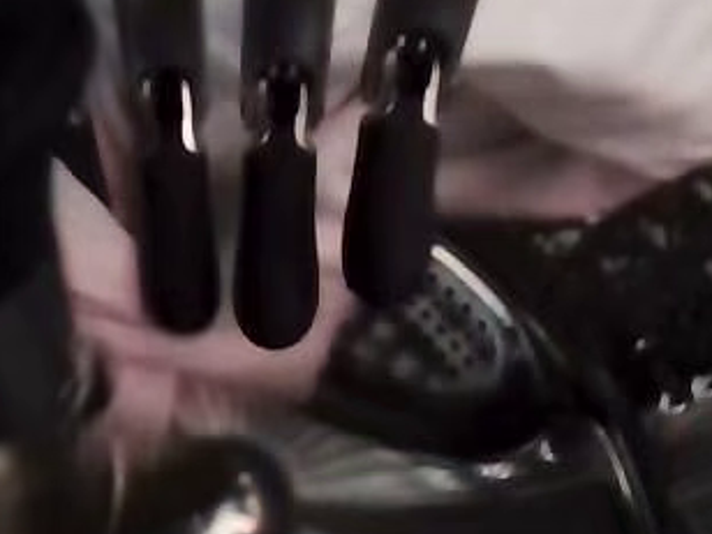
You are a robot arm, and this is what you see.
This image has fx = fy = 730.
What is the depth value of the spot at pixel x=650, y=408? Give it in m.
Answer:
0.516
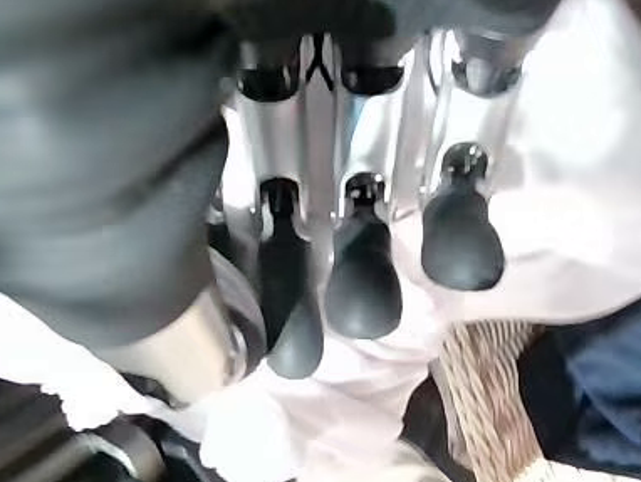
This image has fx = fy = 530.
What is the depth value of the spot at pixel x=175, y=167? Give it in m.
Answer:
0.062
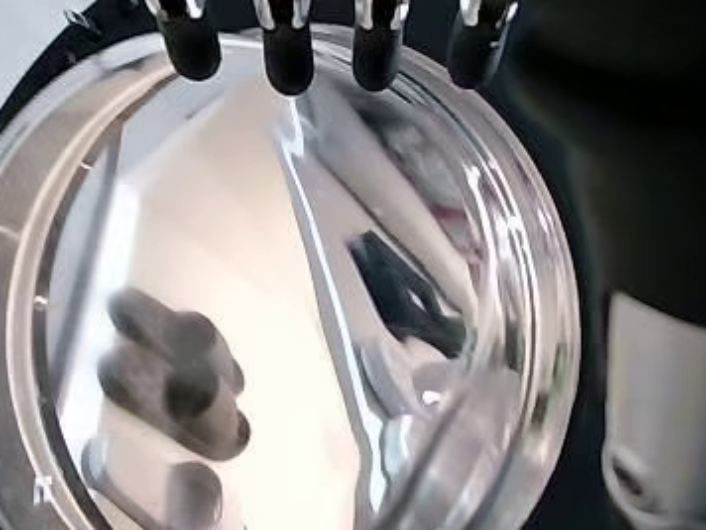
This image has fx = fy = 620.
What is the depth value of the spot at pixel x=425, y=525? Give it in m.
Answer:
0.264
